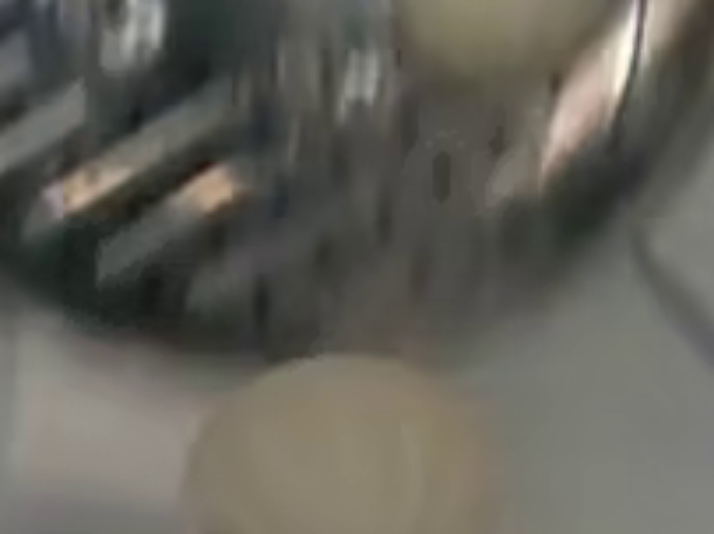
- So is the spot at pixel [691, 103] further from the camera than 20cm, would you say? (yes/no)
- Yes.
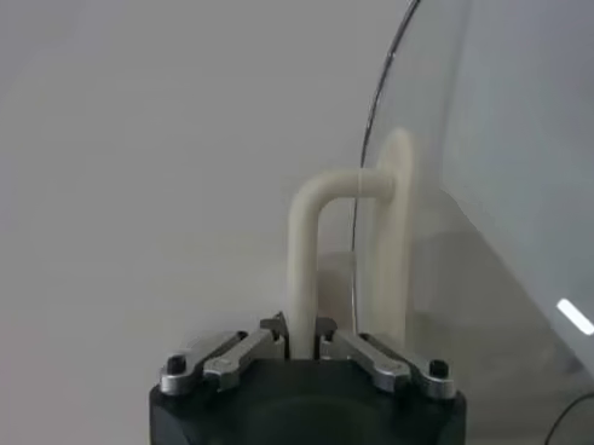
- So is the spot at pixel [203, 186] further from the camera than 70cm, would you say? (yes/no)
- No.
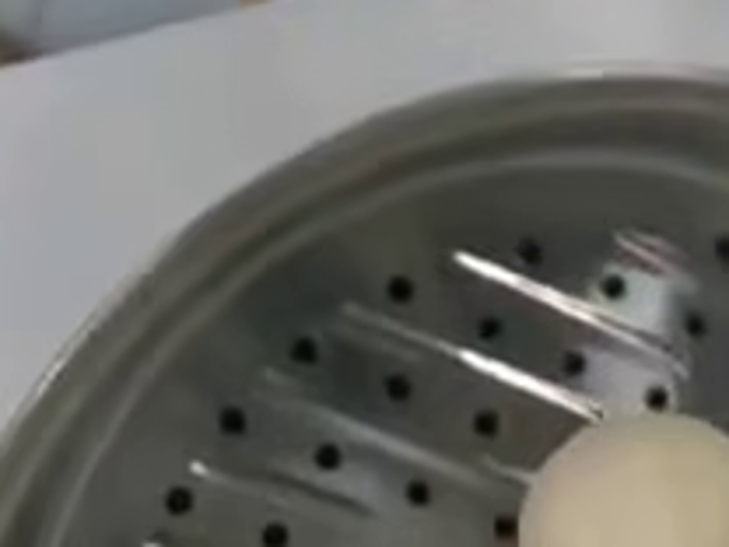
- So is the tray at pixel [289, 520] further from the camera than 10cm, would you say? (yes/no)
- Yes.
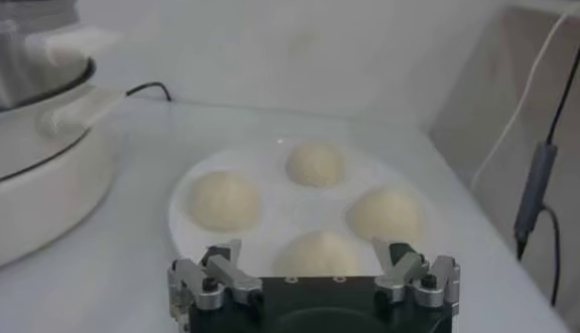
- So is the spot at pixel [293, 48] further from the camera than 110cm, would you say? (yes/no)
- No.
